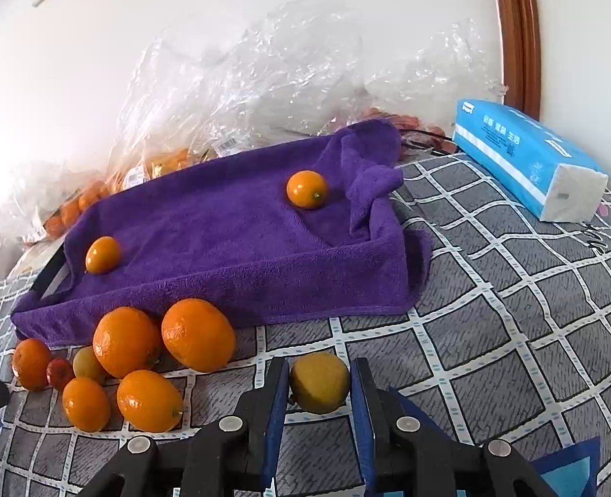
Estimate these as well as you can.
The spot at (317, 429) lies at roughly 113 mm from the camera.
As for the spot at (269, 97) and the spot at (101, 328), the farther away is the spot at (269, 97).
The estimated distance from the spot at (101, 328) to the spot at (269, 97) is 293 mm.
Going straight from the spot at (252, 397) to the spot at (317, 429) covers 50 mm.
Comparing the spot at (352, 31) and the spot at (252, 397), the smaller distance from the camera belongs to the spot at (252, 397).
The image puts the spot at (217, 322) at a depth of 140 mm.
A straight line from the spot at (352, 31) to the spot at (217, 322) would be 295 mm long.
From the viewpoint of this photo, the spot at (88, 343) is 177 mm away.
